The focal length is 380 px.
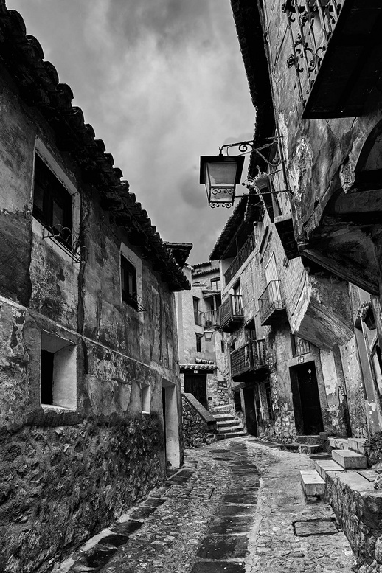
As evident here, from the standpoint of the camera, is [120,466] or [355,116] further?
[120,466]

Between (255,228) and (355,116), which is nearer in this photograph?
(355,116)

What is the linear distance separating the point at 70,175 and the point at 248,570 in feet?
17.5

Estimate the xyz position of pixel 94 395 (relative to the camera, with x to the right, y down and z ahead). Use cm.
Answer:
(-133, 151, 503)

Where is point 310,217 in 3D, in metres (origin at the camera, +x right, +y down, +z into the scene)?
(1.21, -0.68, 3.91)

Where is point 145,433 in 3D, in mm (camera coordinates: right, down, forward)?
(-860, 2793, 6873)

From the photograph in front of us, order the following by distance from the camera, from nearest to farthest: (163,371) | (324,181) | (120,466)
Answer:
(324,181), (120,466), (163,371)

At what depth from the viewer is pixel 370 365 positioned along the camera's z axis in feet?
24.1

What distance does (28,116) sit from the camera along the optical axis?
175 inches

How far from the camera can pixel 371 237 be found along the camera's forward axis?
3.84 meters

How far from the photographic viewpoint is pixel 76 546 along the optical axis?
13.2 ft

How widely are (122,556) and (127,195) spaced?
200 inches

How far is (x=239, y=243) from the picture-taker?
24368mm

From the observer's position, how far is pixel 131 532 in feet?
15.8

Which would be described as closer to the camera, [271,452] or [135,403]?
[135,403]

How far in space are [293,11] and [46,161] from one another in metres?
3.11

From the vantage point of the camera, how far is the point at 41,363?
4.47 metres

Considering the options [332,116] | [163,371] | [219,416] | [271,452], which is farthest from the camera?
[219,416]

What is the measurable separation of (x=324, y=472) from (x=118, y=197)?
5.27m

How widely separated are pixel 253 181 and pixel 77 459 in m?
5.84

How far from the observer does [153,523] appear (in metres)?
5.21

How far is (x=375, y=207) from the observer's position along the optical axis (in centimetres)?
333

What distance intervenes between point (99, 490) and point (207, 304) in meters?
28.2
